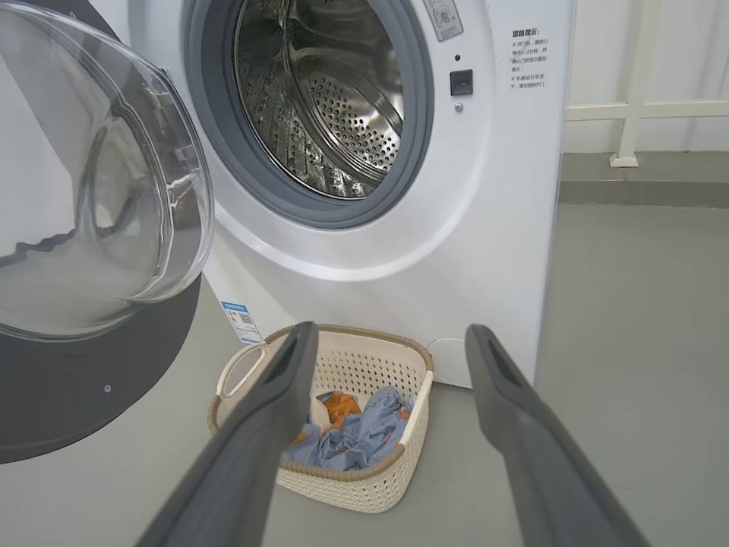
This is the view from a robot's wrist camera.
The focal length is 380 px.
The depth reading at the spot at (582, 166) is 106.2cm.
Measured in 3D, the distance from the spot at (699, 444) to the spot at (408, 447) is 38.5cm.
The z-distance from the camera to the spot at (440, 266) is 46.1cm.
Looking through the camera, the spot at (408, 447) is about 40.1cm away.
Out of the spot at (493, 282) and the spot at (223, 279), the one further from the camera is the spot at (223, 279).
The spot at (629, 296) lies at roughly 70.4cm from the camera.
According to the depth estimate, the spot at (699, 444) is 45.4cm from the camera.
